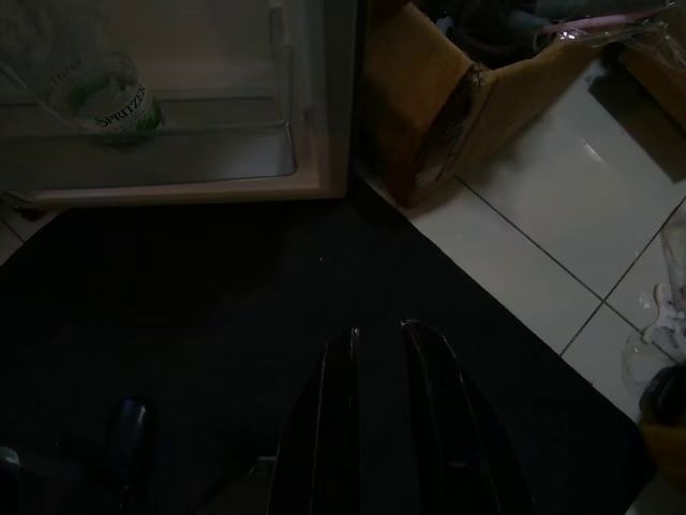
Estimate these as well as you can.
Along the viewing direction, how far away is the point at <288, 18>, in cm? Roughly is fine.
The depth is 31 cm.

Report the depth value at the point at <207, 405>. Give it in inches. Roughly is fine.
It's roughly 26 in from the lens.

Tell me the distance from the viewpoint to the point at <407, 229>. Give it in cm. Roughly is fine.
Depth: 72 cm.

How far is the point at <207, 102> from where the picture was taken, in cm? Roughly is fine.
Roughly 40 cm from the viewpoint.

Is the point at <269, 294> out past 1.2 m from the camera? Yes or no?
no

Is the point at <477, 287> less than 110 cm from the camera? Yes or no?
yes

